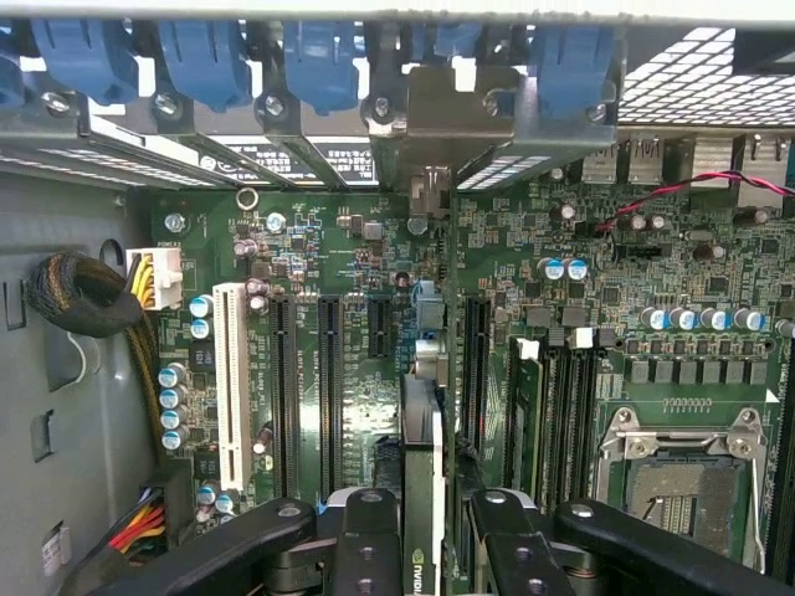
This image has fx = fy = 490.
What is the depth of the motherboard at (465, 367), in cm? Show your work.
Actual span ≈ 27.4 cm
Edges: (161, 356), (786, 379)
Apparent span = √((786 − 161)² + (379 − 356)²) = 625 px
Distance from the camera = focal length × actual span ÷ apparent span = 490 × 27.4 ÷ 625 = 21.5 cm
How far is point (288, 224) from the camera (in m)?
0.203
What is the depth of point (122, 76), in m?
0.083
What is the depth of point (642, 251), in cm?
19.8
